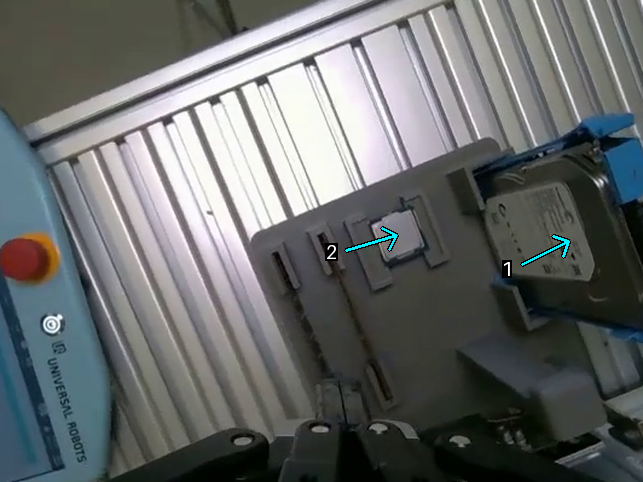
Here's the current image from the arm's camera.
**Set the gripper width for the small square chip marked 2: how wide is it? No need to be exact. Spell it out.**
Thirty-two millimetres.

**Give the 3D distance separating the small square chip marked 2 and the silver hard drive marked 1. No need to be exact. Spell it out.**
One hundred twenty-one millimetres.

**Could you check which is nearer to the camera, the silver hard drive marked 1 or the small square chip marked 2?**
The silver hard drive.

